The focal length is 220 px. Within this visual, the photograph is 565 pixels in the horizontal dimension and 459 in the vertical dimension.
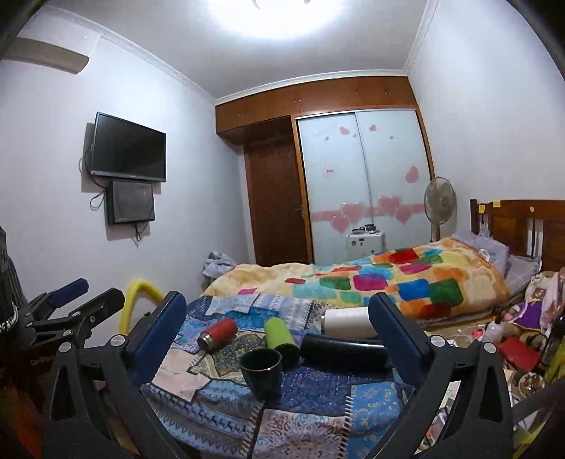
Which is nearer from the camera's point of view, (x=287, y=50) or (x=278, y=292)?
(x=278, y=292)

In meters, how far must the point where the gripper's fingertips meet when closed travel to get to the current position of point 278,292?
0.79

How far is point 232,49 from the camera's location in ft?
4.93

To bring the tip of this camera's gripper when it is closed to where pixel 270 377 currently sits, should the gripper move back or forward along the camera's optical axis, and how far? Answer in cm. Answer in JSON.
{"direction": "forward", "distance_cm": 16.6}

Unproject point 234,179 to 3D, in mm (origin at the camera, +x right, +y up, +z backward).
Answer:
(-602, 794, -3042)

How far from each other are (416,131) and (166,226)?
9.156 feet

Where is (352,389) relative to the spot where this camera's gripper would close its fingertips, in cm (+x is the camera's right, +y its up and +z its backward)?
(13.8, -24.6, -17.8)

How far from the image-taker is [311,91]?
2196mm

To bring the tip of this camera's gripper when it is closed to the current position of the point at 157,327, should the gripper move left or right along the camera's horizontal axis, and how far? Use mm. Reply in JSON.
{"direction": "left", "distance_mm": 57}

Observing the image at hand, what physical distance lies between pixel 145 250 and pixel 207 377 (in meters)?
1.36

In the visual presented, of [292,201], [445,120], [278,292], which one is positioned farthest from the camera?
[292,201]

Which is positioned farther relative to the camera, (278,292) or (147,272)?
(147,272)

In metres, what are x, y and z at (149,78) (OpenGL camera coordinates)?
(-1.152, 1.417, -1.352)

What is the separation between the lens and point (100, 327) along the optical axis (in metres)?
0.93

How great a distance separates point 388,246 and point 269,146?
215.8 cm

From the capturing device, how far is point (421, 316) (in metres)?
0.67

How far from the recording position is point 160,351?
0.08 m

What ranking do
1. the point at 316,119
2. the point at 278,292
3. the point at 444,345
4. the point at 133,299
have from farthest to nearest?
the point at 316,119 > the point at 133,299 > the point at 278,292 > the point at 444,345

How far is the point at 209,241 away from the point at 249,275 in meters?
1.30

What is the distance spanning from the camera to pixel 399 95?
1904mm

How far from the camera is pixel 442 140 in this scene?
1529 mm

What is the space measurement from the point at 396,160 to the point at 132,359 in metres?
2.57

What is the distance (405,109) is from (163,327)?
2.84 m

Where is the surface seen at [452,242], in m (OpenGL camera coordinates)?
(1.123, -0.054, -1.055)

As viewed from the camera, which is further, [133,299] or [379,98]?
[379,98]

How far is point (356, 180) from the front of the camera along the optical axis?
2.22m

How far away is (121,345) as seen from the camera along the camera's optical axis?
0.07 meters
